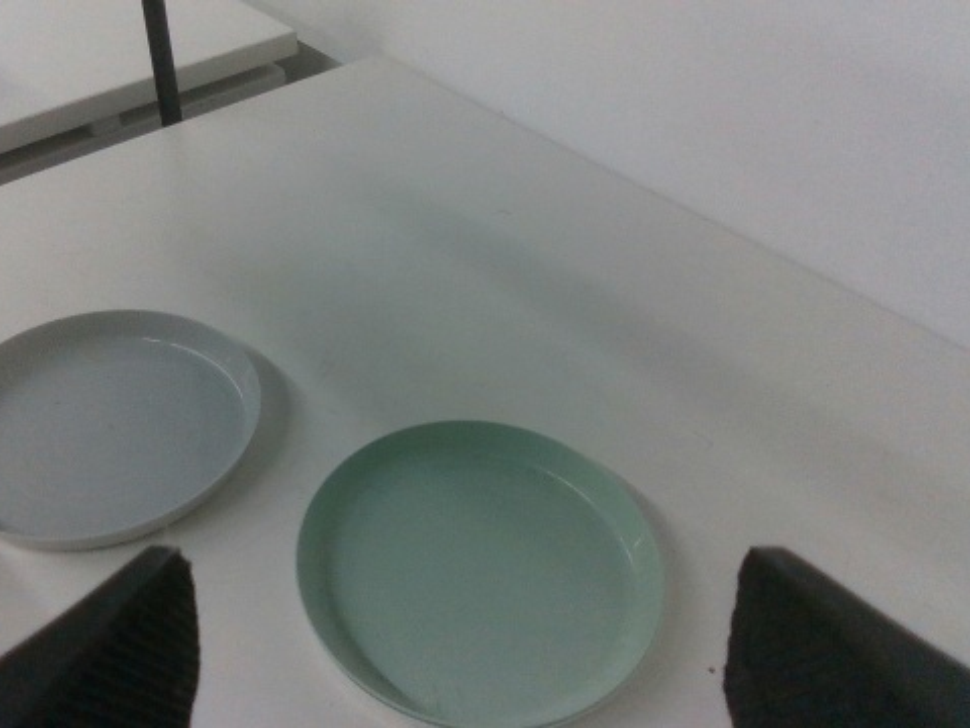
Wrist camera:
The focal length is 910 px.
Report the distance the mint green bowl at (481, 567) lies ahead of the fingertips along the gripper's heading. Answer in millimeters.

303 mm

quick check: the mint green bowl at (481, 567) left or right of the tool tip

Right

